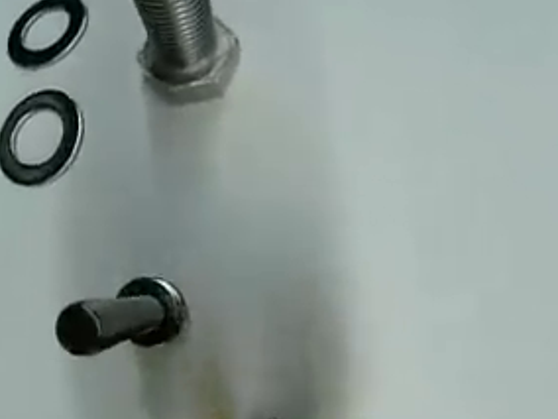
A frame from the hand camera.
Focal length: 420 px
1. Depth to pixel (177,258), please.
122 millimetres.
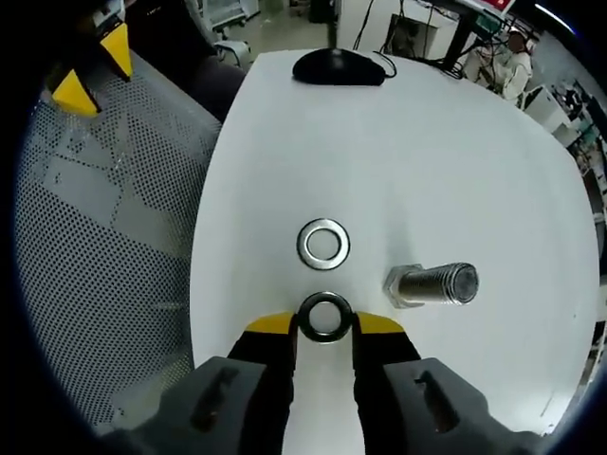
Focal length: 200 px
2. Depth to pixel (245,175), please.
156 millimetres.
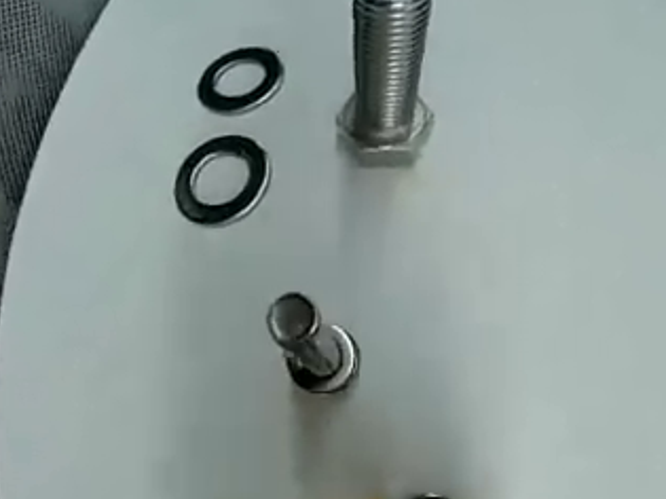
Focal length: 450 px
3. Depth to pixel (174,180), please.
157 millimetres.
